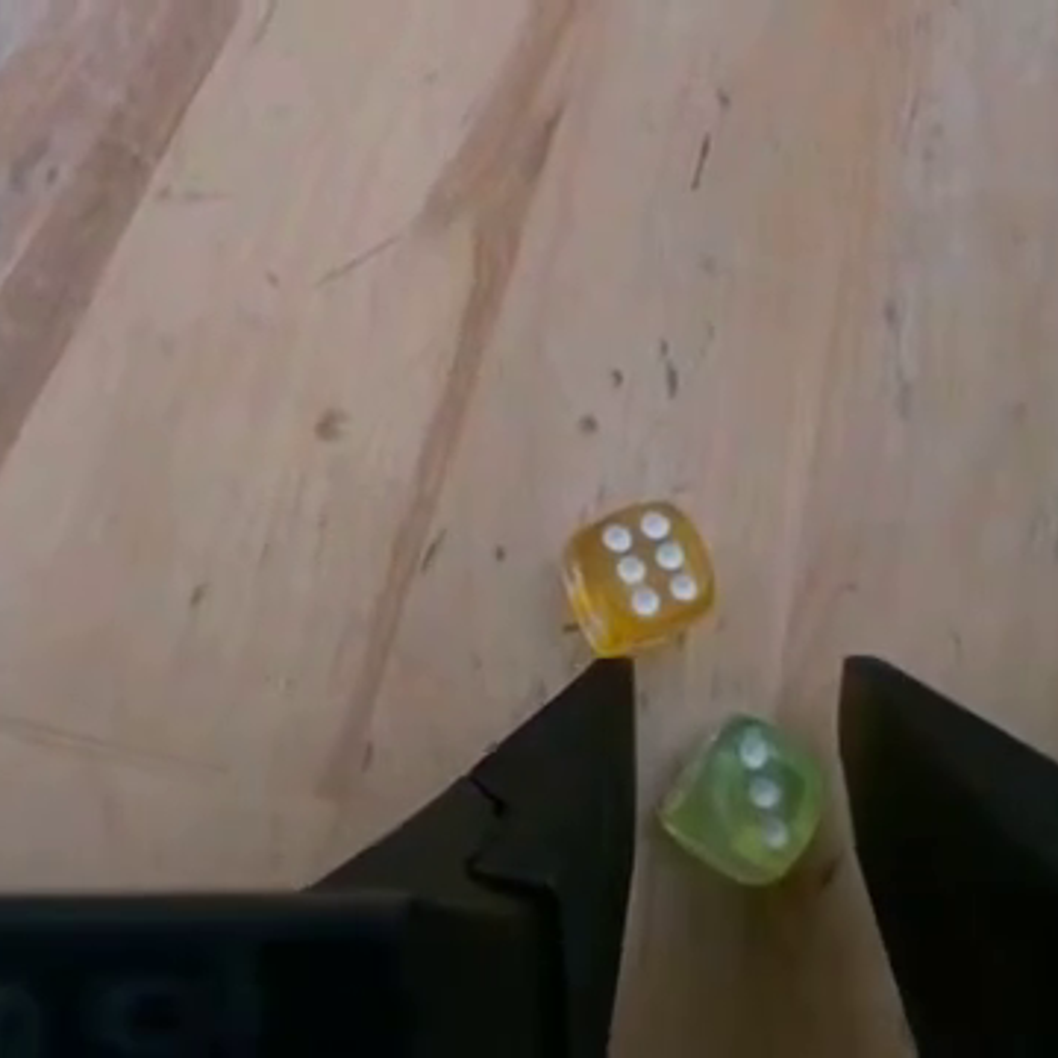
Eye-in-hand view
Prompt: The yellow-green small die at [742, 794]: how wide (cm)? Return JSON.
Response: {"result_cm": 1.5}

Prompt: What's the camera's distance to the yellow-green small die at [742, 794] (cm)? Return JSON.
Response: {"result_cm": 9.9}

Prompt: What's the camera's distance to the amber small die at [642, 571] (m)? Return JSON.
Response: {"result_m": 0.104}

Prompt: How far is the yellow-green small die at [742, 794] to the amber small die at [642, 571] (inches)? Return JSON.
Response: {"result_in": 1.0}

